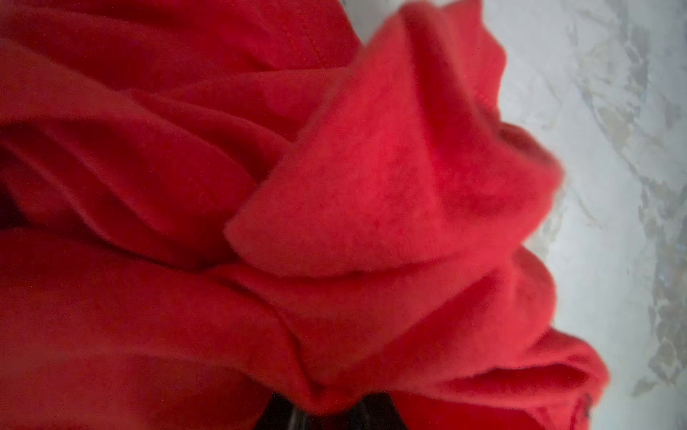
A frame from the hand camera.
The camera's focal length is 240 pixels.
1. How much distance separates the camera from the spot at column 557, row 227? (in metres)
About 0.173 metres from the camera.
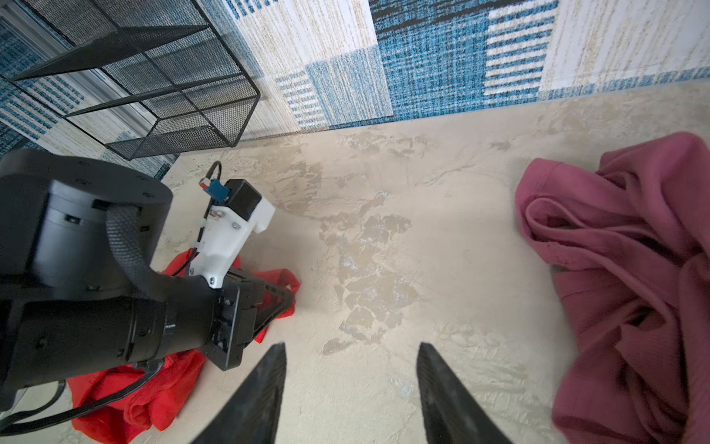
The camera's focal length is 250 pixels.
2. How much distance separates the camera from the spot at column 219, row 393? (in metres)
About 0.286 metres from the camera.
